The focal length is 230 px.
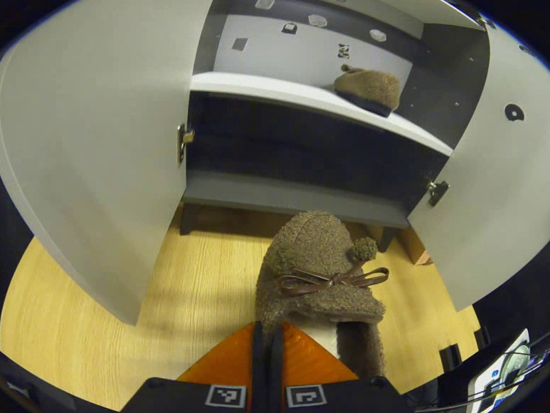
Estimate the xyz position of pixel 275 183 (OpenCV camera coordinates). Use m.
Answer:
(0.002, -0.055, 0.476)

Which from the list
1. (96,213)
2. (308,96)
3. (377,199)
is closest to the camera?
(96,213)

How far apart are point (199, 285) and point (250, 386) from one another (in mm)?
357

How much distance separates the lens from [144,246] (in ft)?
0.745

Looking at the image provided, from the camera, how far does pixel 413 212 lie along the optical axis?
462mm

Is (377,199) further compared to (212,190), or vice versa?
(377,199)

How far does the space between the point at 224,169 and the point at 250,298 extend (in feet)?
0.992

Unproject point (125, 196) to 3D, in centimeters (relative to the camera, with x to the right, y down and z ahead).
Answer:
(-13.2, -1.2, 17.1)

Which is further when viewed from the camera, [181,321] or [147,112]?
[181,321]

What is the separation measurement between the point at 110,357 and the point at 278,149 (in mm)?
656

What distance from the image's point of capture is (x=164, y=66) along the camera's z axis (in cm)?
16.7

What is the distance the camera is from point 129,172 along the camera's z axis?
170mm

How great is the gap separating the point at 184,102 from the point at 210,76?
13.4cm

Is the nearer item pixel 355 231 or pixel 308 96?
pixel 308 96

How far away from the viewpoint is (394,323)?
375 mm

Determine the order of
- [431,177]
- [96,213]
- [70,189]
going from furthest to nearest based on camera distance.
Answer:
[431,177], [96,213], [70,189]

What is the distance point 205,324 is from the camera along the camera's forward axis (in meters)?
0.321

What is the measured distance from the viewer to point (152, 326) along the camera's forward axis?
0.944 ft

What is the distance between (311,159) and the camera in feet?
1.988

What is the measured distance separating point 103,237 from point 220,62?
55.4 centimetres

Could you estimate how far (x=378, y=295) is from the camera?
43.5cm

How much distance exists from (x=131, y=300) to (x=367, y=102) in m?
0.468

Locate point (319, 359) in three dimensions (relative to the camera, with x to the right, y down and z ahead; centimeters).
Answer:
(2.2, 7.9, 8.1)
